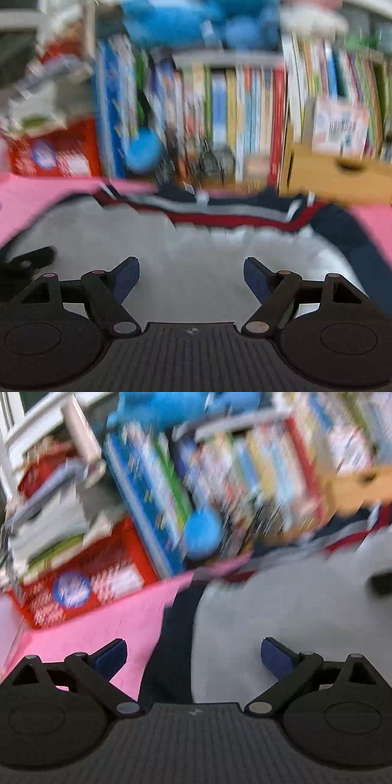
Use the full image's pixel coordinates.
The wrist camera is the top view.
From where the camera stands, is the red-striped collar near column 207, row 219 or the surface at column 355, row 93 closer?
the red-striped collar near column 207, row 219
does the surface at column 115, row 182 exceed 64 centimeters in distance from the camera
nope
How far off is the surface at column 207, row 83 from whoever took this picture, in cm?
~36.7 centimeters
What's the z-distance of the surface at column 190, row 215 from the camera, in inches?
~10.7 inches
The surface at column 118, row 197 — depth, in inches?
~11.9 inches
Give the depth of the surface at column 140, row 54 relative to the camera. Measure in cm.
~34.9 centimeters
